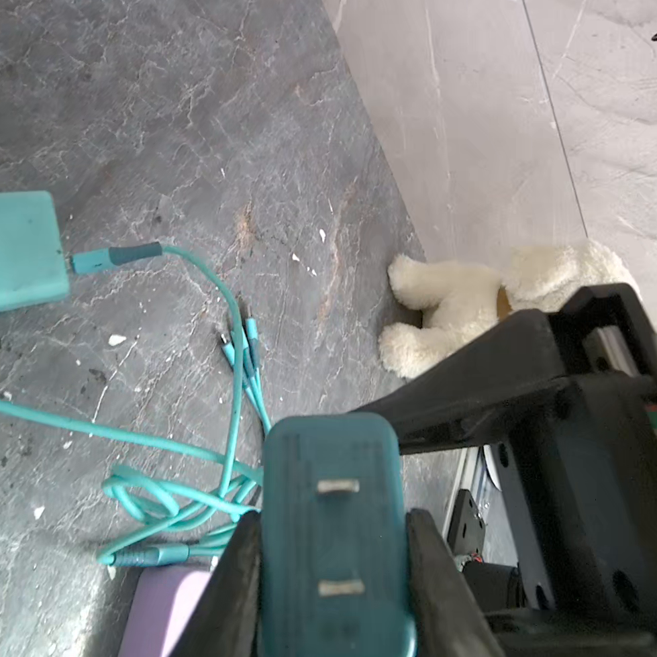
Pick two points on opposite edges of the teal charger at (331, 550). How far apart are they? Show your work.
Actual size ~ 2.5 cm
Edge pixels: (262, 551), (407, 550)
Apparent size = sqrt((407 - 262)**2 + (551 - 550)**2) = 145 px
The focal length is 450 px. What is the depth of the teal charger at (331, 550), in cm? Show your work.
Depth = focal length * actual size / apparent size = 450 * 2.5 / 145 = 7.8 cm
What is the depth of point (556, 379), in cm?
11.3
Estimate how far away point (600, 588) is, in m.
0.11
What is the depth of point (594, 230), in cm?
55.6
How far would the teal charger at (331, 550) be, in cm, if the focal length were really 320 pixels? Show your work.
Depth = focal length * actual size / apparent size = 320 * 2.5 / 145 = 5.5 cm
